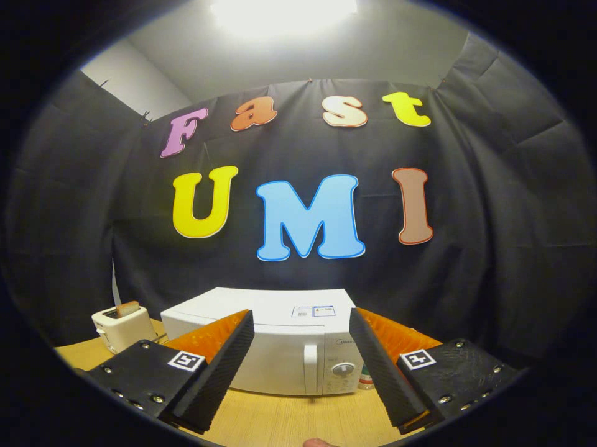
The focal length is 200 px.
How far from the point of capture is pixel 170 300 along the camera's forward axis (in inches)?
26.86

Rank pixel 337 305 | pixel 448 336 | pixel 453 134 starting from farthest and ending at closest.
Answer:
pixel 453 134 > pixel 448 336 > pixel 337 305

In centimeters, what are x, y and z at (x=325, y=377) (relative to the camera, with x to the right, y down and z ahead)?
(4.6, 31.6, 25.9)

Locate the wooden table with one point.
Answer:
[286, 419]

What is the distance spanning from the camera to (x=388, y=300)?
593 mm

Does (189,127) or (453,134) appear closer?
(453,134)

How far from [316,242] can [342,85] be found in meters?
0.96

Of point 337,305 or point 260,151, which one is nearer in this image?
point 337,305

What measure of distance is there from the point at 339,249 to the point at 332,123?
0.60 m

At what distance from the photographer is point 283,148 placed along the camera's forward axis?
2.475ft

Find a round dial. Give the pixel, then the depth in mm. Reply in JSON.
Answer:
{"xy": [341, 370], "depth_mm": 255}

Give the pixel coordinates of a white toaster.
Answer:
[122,328]

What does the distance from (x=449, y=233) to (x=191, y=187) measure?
1041 mm

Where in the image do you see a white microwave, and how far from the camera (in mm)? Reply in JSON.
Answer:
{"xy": [273, 338], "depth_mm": 273}

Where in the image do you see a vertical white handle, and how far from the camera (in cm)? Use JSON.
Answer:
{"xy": [310, 367], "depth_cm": 25.3}

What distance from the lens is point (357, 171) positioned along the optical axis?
2.230 feet

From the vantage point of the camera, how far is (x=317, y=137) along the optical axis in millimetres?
745

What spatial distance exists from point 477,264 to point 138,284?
1.44 m

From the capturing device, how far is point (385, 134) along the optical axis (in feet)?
2.34

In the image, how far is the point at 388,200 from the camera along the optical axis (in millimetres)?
642

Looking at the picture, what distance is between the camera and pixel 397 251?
614 millimetres

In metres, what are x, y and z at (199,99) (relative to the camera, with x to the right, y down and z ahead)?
(-1.216, -1.758, 1.806)
